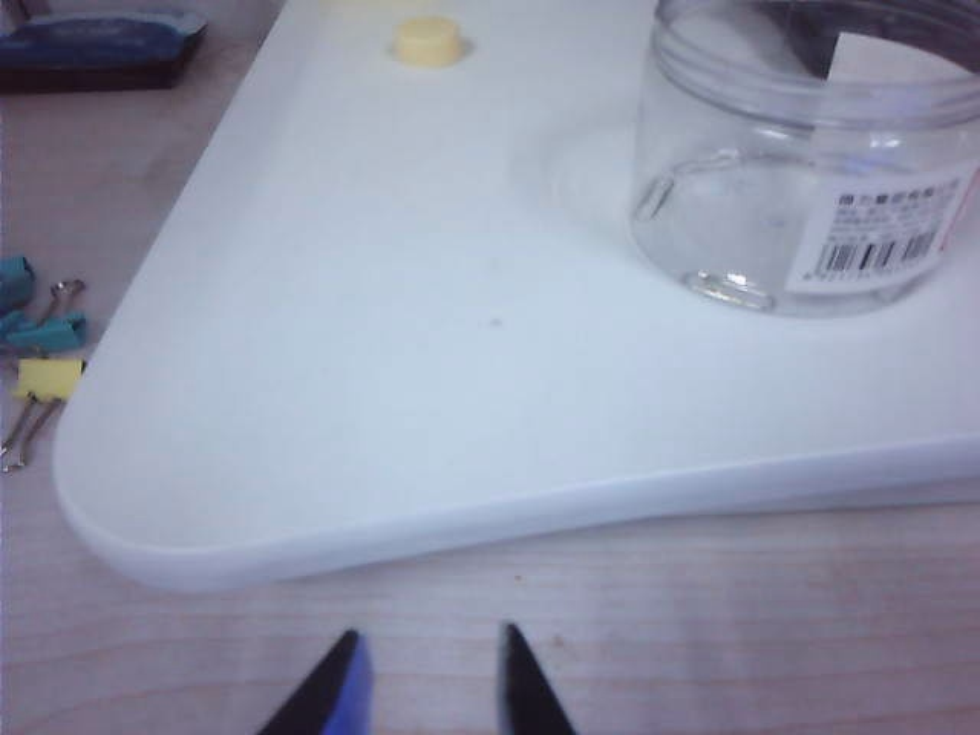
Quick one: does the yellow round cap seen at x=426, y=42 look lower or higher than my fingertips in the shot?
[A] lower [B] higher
[B]
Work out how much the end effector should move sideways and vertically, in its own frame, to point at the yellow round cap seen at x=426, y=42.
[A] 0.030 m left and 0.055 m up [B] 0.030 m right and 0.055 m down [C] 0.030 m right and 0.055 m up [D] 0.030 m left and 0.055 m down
[A]
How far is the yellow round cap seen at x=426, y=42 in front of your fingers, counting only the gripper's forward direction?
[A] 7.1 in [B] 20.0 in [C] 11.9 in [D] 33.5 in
[C]
